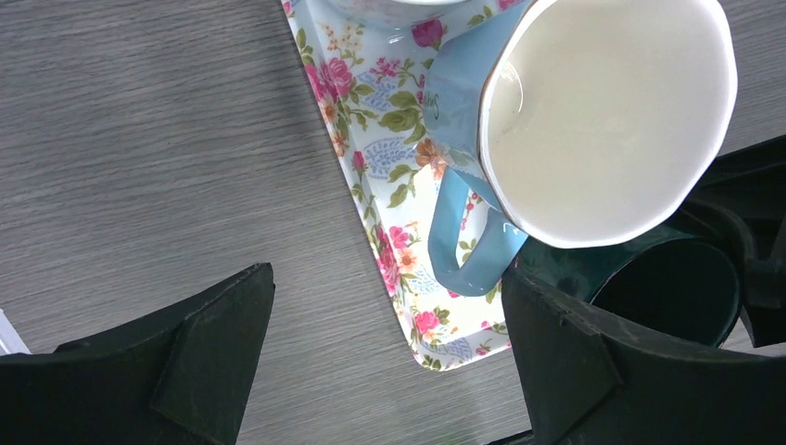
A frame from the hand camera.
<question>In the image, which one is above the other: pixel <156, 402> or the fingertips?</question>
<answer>the fingertips</answer>
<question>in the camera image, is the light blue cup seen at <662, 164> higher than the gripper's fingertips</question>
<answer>yes</answer>
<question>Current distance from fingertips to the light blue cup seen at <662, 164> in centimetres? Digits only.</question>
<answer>10.2</answer>
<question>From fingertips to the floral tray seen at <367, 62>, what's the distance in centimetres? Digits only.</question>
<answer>11.8</answer>
